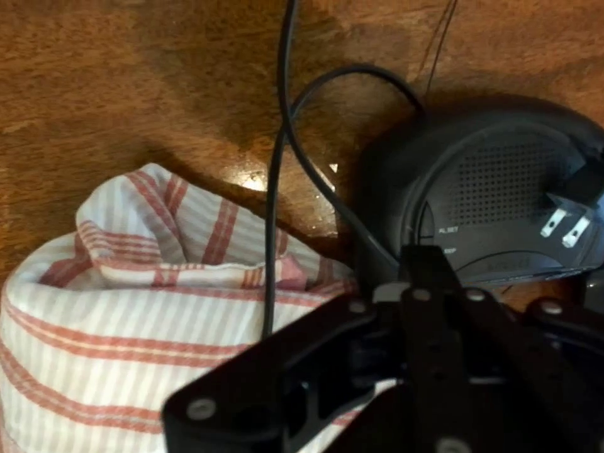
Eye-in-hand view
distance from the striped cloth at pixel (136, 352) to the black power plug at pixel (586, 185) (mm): 196
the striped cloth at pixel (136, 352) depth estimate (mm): 183
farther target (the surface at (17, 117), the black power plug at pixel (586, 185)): surface at (17, 117)
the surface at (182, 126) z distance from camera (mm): 230
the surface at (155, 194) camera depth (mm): 212
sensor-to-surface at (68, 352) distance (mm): 176
